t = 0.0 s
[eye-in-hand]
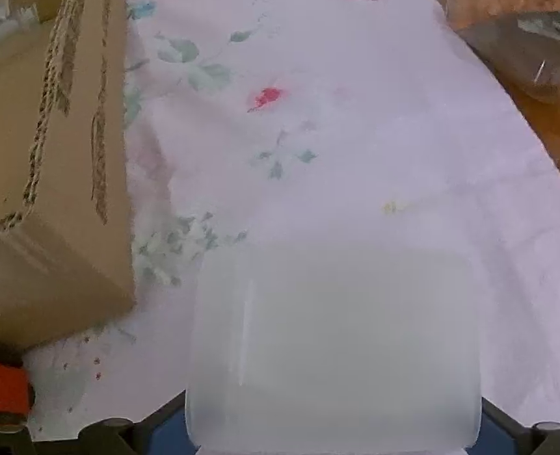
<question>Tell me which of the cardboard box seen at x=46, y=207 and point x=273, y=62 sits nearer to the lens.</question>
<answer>The cardboard box seen at x=46, y=207.</answer>
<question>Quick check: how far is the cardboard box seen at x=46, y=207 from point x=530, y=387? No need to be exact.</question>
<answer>17 cm.</answer>
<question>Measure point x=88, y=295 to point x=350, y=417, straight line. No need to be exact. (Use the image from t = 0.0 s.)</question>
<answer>10 cm.</answer>
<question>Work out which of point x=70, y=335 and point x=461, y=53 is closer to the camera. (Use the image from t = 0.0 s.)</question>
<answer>Point x=70, y=335.</answer>
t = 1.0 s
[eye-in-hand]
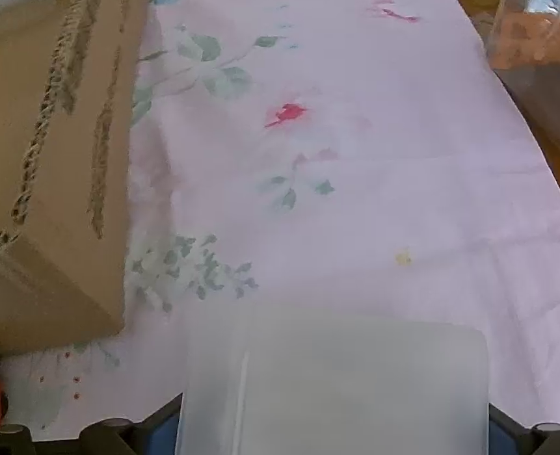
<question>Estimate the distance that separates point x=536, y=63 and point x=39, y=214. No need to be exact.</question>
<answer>22 cm.</answer>
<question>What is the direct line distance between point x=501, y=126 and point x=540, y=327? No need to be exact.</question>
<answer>10 cm.</answer>
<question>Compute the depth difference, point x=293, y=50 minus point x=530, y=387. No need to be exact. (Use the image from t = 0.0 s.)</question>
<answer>10 cm.</answer>
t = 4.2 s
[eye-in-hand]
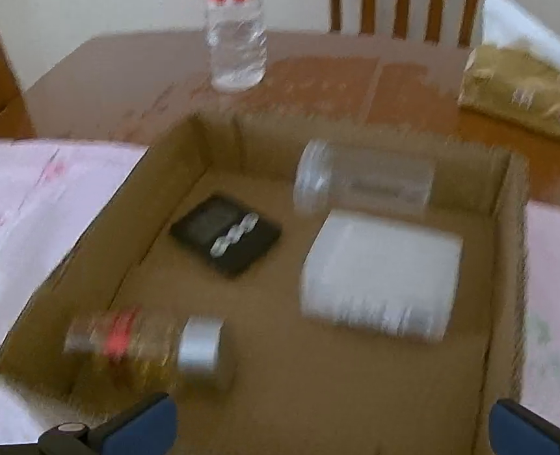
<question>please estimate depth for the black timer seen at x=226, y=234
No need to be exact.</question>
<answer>34 cm.</answer>
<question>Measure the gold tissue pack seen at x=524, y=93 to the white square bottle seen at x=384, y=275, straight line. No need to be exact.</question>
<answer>29 cm.</answer>
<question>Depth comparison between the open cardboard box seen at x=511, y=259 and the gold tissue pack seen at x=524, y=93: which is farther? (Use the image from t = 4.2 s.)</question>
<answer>The gold tissue pack.</answer>
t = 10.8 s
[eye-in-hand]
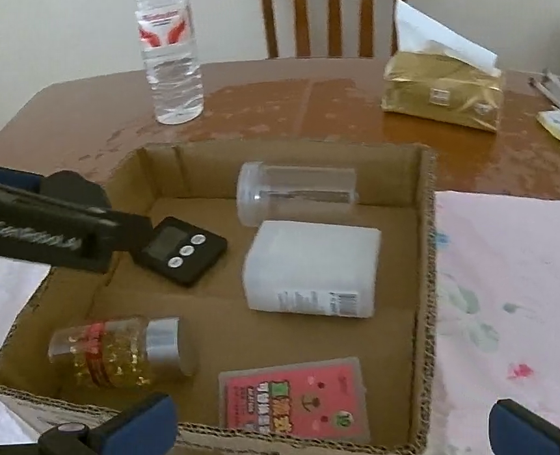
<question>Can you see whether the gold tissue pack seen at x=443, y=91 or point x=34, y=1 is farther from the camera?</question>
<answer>Point x=34, y=1.</answer>
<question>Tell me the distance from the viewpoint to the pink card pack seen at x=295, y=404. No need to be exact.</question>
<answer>27 cm.</answer>
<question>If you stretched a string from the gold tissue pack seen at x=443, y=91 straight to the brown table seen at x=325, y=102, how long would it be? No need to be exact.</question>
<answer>14 cm.</answer>
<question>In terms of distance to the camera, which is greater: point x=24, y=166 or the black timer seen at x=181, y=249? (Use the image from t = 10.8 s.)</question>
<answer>Point x=24, y=166.</answer>
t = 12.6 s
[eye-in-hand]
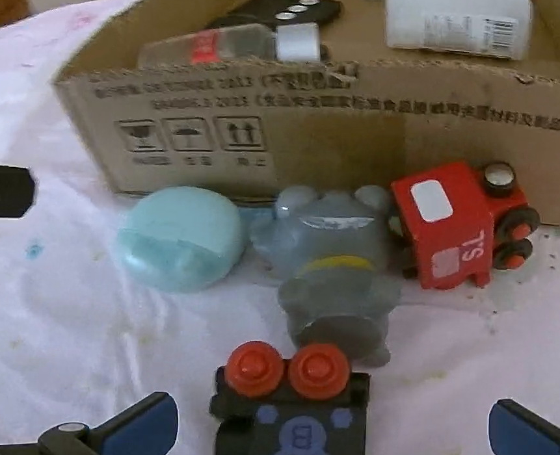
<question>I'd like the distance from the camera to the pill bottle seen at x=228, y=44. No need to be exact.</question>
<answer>22 cm.</answer>
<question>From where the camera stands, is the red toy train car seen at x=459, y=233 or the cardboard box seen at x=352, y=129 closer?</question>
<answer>The red toy train car.</answer>
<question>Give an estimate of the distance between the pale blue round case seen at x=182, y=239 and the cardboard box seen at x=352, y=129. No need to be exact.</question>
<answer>8 cm.</answer>
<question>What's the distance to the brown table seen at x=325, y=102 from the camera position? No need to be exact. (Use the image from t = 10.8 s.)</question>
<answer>57 cm.</answer>
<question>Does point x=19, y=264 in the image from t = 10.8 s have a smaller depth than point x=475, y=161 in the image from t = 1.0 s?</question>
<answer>No.</answer>
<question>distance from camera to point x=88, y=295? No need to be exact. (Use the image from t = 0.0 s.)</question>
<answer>16 cm.</answer>
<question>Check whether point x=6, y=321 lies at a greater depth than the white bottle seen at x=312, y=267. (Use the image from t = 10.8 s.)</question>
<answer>Yes.</answer>
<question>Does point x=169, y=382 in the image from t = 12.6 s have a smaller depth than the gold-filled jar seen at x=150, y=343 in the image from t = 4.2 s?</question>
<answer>Yes.</answer>
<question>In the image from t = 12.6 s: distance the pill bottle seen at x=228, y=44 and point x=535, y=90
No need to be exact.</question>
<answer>14 cm.</answer>
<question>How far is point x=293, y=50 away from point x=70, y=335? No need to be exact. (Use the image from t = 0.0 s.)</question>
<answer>18 cm.</answer>
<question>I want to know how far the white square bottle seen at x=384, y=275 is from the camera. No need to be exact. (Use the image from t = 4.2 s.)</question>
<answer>26 cm.</answer>
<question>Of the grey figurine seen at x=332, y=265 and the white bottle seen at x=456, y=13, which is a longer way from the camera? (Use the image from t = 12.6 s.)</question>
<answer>The white bottle.</answer>
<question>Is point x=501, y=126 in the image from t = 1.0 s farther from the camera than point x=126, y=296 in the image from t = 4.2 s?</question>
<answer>No.</answer>
